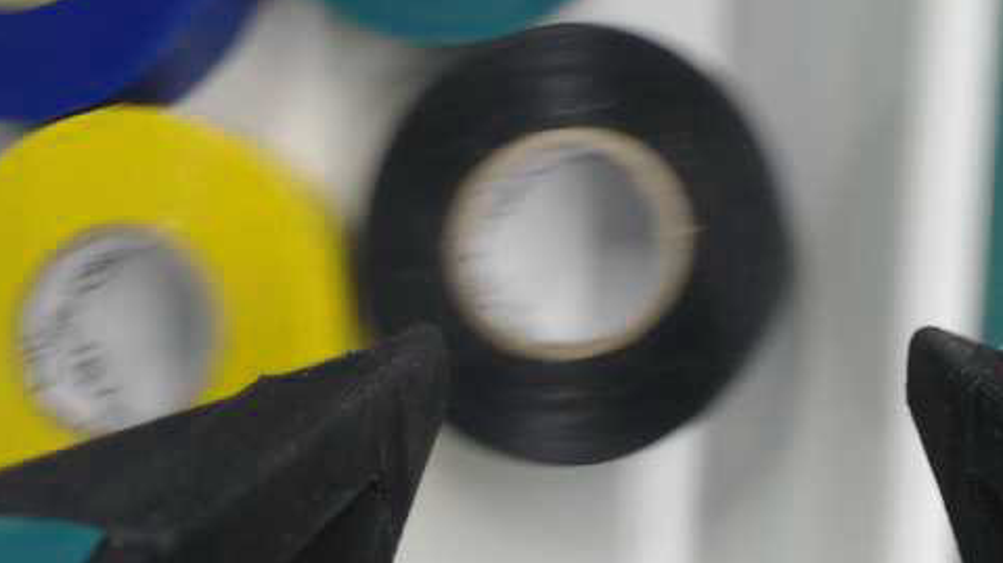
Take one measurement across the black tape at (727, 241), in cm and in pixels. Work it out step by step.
Real size: about 6.6 cm
Opposite edges: (422, 93), (723, 393)
Apparent size = sqrt((723 - 422)^2 + (393 - 93)^2) = 425 px
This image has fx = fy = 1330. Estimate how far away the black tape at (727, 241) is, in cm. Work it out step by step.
Depth = focal length * real size / apparent size = 1330 * 6.6 / 425 = 20.7 cm
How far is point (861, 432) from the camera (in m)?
0.20
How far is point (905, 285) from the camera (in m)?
0.18
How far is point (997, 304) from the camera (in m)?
0.22
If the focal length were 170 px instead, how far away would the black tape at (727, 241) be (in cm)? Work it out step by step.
Depth = focal length * real size / apparent size = 170 * 6.6 / 425 = 2.6 cm
